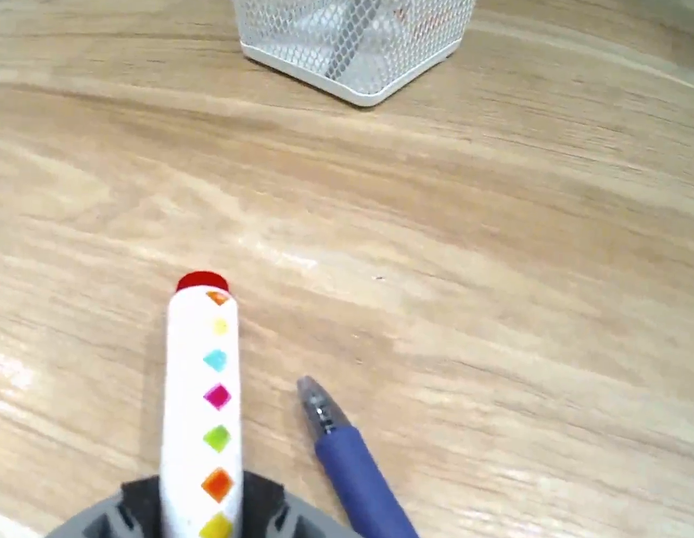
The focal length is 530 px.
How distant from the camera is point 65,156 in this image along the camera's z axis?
0.18 meters

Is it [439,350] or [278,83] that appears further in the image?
[278,83]

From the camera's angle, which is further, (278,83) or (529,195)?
(278,83)

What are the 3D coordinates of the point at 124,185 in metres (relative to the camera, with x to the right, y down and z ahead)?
(-0.074, -0.031, 0.174)

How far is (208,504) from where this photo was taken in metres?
0.09

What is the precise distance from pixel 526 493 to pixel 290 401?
0.06 metres

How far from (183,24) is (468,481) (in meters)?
0.23

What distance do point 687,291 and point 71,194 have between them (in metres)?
0.20

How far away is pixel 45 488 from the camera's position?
10.5 centimetres

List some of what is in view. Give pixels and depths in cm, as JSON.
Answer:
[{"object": "marker", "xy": [204, 406], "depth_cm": 10.8}, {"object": "pen holder", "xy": [345, 7], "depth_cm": 18.5}]

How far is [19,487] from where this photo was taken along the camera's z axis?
0.10 meters

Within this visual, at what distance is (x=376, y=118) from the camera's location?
20.7 centimetres

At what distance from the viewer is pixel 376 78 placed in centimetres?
20.2

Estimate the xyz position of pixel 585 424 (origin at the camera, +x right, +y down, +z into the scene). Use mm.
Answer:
(59, 37, 133)

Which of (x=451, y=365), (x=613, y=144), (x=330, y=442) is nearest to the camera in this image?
(x=330, y=442)

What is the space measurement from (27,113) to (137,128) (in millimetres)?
53

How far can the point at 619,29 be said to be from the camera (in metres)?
0.28

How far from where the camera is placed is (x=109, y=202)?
16.8 centimetres
